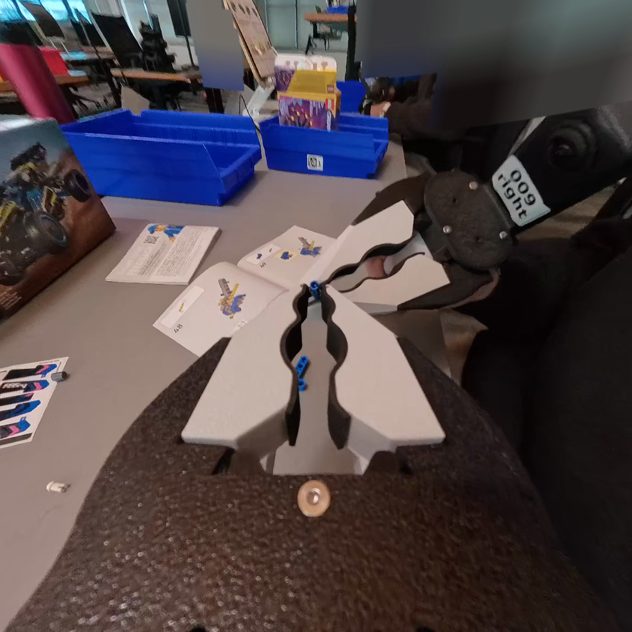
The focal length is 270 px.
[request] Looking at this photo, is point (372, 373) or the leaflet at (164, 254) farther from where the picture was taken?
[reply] leaflet at (164, 254)
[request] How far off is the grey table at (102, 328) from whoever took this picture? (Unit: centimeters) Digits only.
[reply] 27.5
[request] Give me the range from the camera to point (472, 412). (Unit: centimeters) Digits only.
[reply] 7.1
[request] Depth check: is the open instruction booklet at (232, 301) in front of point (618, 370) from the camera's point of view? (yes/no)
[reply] no
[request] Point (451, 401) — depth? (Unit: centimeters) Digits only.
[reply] 7.4
